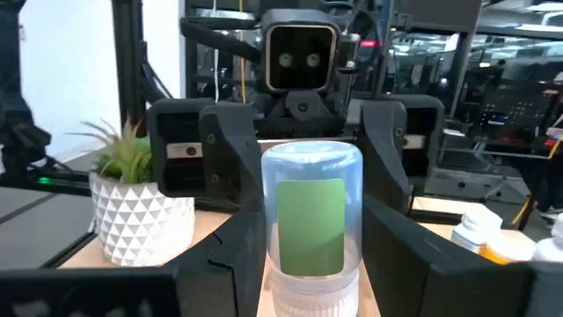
How long is the green label, as best you can tell? A rough figure will do.
0.03m
Does the width of the green label exceed 0.009m?
yes
the depth at the green label? A rough figure will do.
0.09m
How far does the camera sit from the bottle near (311, 168)? A rough figure will do.
0.09m
